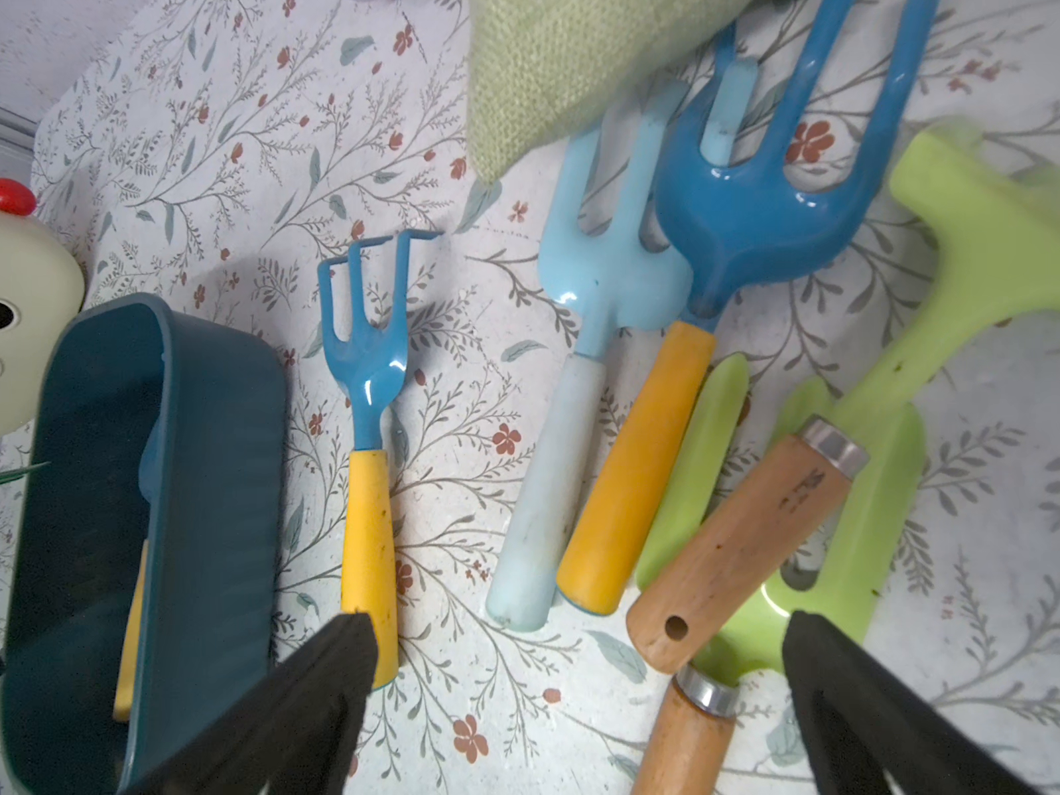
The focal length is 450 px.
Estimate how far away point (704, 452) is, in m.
0.159
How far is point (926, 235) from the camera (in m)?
0.146
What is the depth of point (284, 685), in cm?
7.1
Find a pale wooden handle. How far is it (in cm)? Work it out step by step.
Location: (793, 489)
Edge pixels: (639, 652), (824, 457)
Size in pixels = √((824 - 639)² + (652 - 457)²) = 269 px
Real size ≈ 7.9 cm
Depth = focal length · real size / size in pixels = 450 · 7.9 / 269 = 13.2 cm
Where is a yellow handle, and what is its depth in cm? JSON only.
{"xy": [369, 580], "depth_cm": 20.7}
